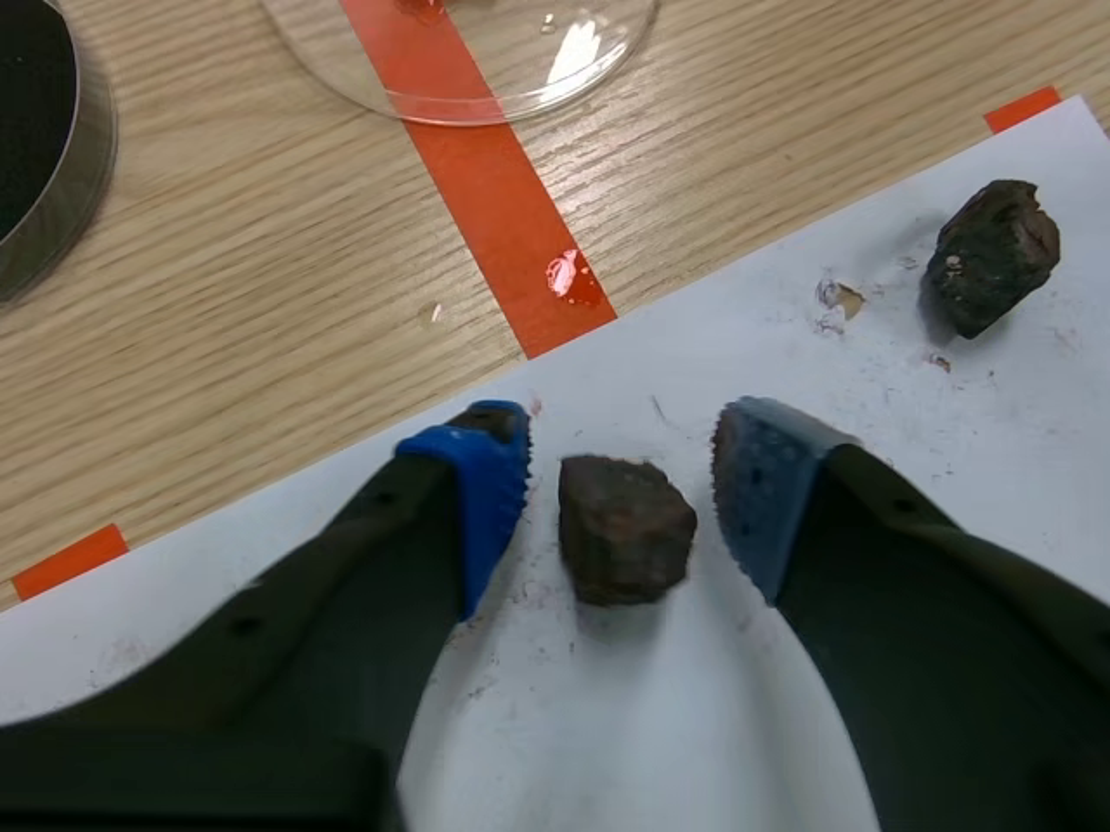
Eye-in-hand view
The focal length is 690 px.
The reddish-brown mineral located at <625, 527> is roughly 25 millimeters across.
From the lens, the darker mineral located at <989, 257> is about 125 millimeters away.
